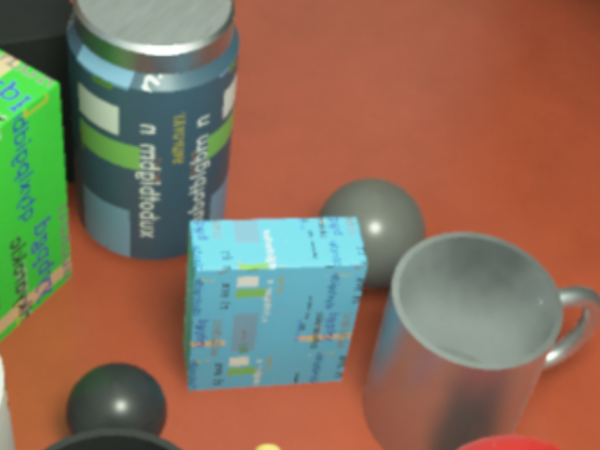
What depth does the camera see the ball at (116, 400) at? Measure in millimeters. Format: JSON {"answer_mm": 498}
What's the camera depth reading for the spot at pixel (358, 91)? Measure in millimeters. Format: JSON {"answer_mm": 709}
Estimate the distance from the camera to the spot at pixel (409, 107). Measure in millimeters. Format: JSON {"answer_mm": 705}
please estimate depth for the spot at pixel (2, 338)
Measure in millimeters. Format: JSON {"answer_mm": 562}
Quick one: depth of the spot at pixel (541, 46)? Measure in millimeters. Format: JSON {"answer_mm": 761}
